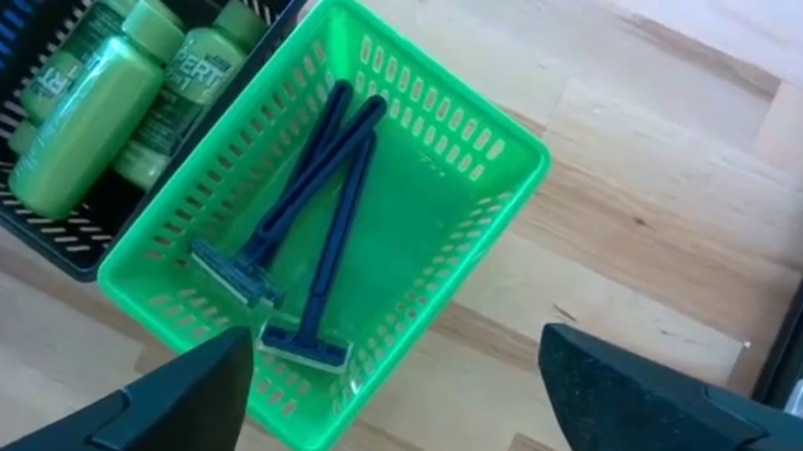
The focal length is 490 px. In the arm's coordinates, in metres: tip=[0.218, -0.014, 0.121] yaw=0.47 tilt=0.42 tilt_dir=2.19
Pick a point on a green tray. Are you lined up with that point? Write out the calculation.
Green tray: pixel (459, 166)
Spot straight below the gripper: (407, 333)
Gap right in the picture ≈ 0.028 m
Gap up in the picture ≈ 0.079 m
Picture right, in the arm's axes = (cos(yaw), sin(yaw)) = (cos(0.47), sin(0.47)) = (0.892, 0.453)
Picture up, in the arm's axes = (-sin(yaw), cos(yaw)) = (-0.453, 0.892)
Move = gap right · picture right + gap up · picture up = 0.028 · (0.892, 0.453) + 0.079 · (-0.453, 0.892) = (-0.011, 0.083) m
New position = tip + move = (0.218, -0.014) + (-0.011, 0.083) = (0.207, 0.069) m
Length of the move = √((-0.011)² + 0.083²) = 0.084 m
Lined up (within 0.02 m)? 0.084 ≥ 0.02, so no
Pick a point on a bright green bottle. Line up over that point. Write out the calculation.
Bright green bottle: pixel (86, 128)
Spot straight below the gripper: (407, 333)
Gap right in the picture ≈ -0.132 m
Gap up in the picture ≈ 0.084 m
Picture right, in the arm's axes = (cos(yaw), sin(yaw)) = (cos(0.47), sin(0.47)) = (0.892, 0.453)
Picture up, in the arm's axes = (-sin(yaw), cos(yaw)) = (-0.453, 0.892)
Move = gap right · picture right + gap up · picture up = -0.132 · (0.892, 0.453) + 0.084 · (-0.453, 0.892) = (-0.156, 0.015) m
New position = tip + move = (0.218, -0.014) + (-0.156, 0.015) = (0.062, 0.001) m
Length of the move = √((-0.156)² + 0.015²) = 0.157 m
Lined up before moving (within 0.02 m)? 0.157 ≥ 0.02, so no
